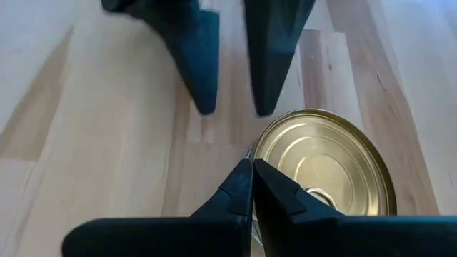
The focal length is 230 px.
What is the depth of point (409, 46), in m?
0.212
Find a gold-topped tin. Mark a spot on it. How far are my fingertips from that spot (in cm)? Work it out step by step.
Where the fingertips would meet: pixel (256, 168), depth ≈ 10.9 cm
Gold-topped tin: pixel (311, 145), depth ≈ 13.7 cm
Ahead = object depth - fingertip depth = 13.7 - 10.9 = 2.8 cm
Right of the fingertips ≈ 3.6 cm
Down from the fingertips ≈ -0.9 cm
Distance = √(ahead² + right² + down²) = √(2.8² + 3.6² + (-0.9)²) = 4.6 cm
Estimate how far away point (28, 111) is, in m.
0.163
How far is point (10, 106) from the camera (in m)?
0.163
